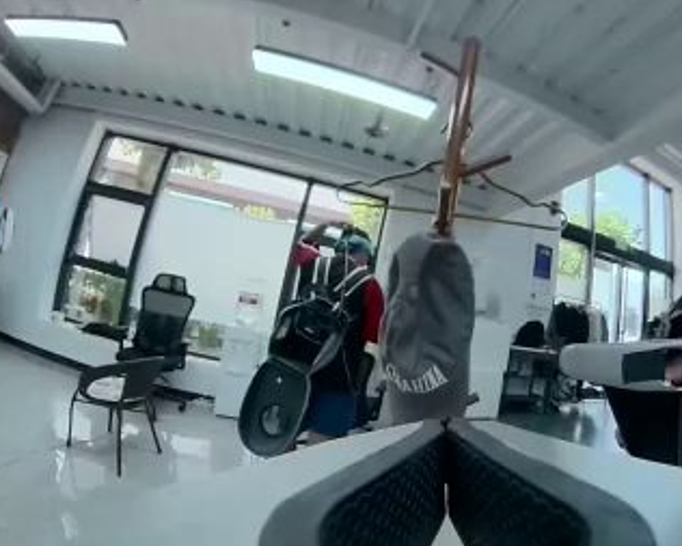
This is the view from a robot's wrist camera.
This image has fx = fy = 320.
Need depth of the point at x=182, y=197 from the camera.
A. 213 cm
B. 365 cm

B

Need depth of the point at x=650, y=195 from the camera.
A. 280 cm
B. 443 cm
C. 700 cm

B

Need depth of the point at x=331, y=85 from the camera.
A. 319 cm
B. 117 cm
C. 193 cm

C

